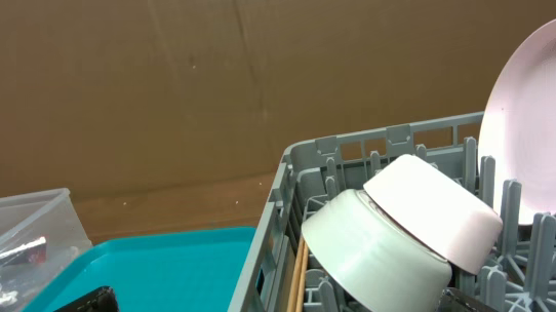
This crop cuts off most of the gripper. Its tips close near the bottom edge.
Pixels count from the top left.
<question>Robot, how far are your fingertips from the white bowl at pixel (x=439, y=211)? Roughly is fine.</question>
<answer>Roughly 190 mm.</answer>
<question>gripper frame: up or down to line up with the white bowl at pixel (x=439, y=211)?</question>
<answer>In gripper coordinates, pointing straight at the white bowl at pixel (x=439, y=211) requires the gripper to move down.</answer>
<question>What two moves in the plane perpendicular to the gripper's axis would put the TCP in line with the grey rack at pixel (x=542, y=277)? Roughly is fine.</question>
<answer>The in-plane displacement from the gripper axis to the grey rack at pixel (x=542, y=277) amounts to 202 mm to the right and 98 mm down.</answer>
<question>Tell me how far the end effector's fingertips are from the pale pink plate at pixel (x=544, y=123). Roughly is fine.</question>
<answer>344 mm.</answer>
